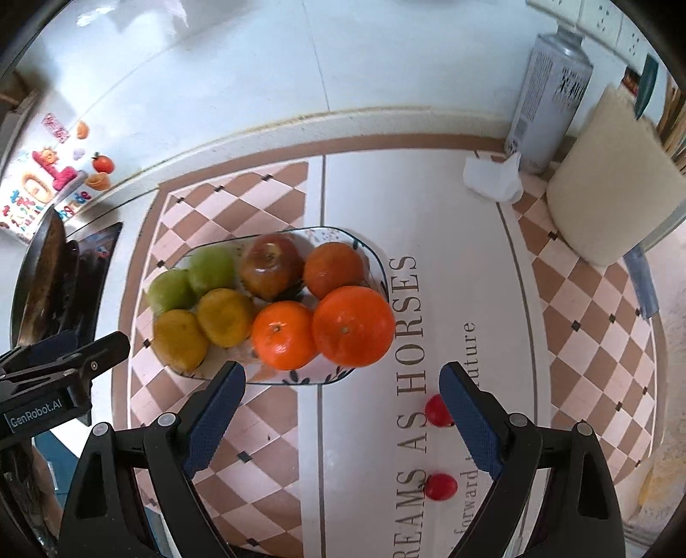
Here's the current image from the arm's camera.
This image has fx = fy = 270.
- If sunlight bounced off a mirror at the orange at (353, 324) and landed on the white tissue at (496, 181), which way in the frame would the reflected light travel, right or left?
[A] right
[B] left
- A
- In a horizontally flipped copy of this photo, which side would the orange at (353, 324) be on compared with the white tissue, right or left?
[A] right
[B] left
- A
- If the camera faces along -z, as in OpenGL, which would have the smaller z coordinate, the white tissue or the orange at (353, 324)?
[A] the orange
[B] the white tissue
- B
